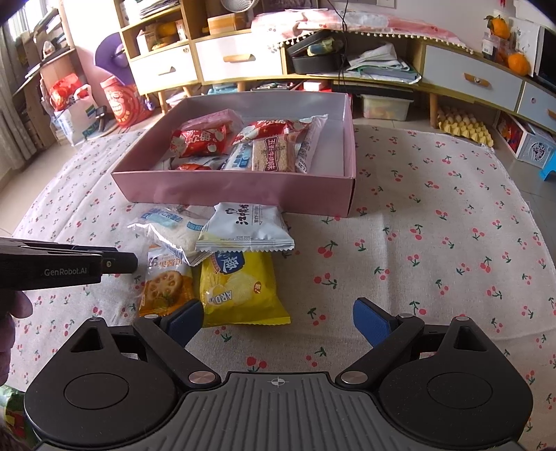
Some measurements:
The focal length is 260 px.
[INFO] the spot at pixel (183, 69) distance from the spot at pixel (110, 118) (meters): 0.76
[INFO] the spot at pixel (183, 69) depth estimate (meters): 0.92
[INFO] nearest to cam (the spot at pixel (334, 59)|the spot at pixel (409, 327)): spot at pixel (409, 327)
[INFO] camera proximity the spot at pixel (406, 420) vs the spot at pixel (299, 93): spot at pixel (406, 420)
[INFO] estimated 3D distance, the spot at pixel (406, 420) to the spot at pixel (409, 327) (meters): 0.04
[INFO] the spot at pixel (110, 118) behind the spot at pixel (196, 376) (depth) (meters): 1.23
